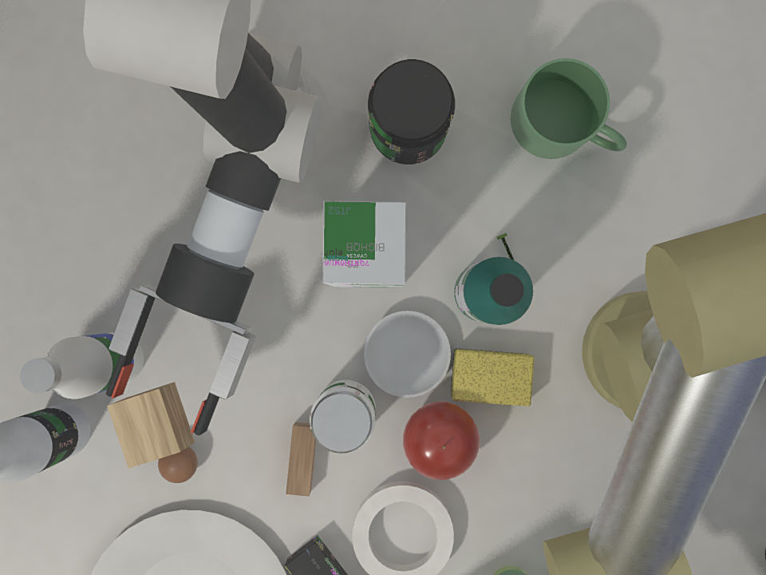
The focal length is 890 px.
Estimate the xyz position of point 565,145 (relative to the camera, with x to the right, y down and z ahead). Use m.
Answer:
(0.189, -0.147, 0.923)

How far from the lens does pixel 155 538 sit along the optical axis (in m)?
0.987

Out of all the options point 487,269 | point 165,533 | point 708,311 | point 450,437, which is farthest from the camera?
point 165,533

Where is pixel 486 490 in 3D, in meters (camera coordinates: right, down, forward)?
(0.116, 0.228, 0.999)

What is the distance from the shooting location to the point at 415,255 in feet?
3.292

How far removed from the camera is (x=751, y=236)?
640mm

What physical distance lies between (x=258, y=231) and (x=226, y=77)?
1.302 feet

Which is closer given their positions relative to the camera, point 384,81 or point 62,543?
point 384,81

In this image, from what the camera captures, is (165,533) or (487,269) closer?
(487,269)

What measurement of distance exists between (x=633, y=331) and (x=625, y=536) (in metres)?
0.200

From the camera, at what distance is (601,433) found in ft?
3.281

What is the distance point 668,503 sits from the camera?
73.4cm

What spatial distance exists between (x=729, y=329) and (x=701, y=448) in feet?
0.410

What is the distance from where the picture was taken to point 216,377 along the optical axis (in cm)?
83.7

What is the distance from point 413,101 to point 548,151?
0.178m

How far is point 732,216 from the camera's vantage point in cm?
100.4

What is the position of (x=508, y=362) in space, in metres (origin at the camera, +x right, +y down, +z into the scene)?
(0.137, 0.082, 0.968)

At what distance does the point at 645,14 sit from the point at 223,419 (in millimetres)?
661

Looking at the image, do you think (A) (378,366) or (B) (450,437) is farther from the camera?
(A) (378,366)

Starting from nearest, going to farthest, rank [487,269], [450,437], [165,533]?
[487,269] → [450,437] → [165,533]

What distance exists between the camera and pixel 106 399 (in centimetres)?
100.1

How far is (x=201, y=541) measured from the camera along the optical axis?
989 mm

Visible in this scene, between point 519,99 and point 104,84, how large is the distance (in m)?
0.466
